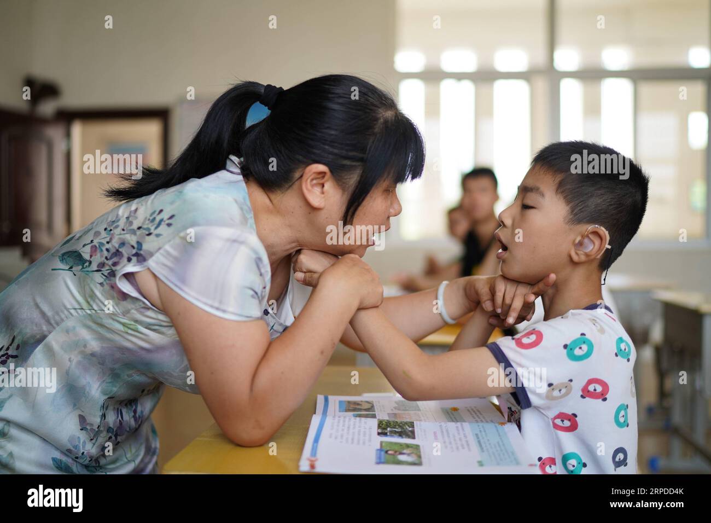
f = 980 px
(1) Say the depth of the open textbook.
a: 0.6 m b: 0.4 m c: 0.9 m d: 1.3 m
Solution: d
(2) distance from the open textbook at (412, 437) to the white t-shirt with bear print at (575, 392)? A rough figure will do.
Solution: 0.2 m
